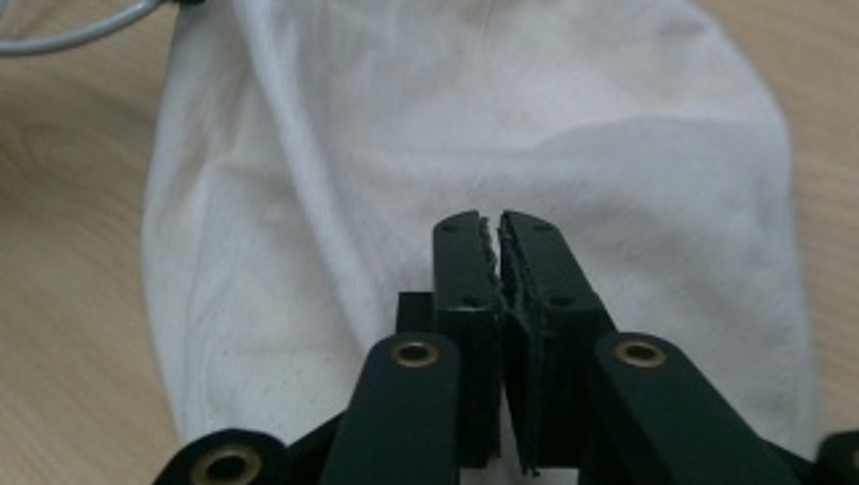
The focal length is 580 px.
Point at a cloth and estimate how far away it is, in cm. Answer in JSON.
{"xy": [442, 60], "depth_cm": 20.1}
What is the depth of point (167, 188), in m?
0.182
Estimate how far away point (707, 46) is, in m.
0.189
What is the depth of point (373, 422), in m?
0.059
